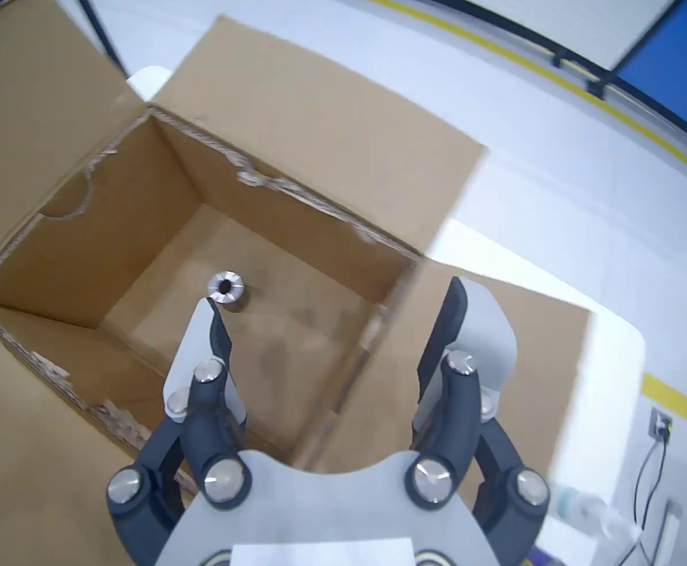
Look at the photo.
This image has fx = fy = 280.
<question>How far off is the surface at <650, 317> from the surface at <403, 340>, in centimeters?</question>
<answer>160.6 centimeters</answer>
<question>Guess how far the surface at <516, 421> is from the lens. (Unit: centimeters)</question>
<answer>16.2 centimeters</answer>
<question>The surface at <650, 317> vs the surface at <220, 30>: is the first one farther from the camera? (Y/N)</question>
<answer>Y</answer>
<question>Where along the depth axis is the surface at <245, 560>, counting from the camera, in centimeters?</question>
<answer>4.5 centimeters</answer>
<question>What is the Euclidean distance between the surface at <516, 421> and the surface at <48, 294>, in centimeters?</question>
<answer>40.5 centimeters</answer>
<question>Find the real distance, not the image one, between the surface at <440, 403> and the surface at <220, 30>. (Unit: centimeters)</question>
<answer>38.2 centimeters</answer>
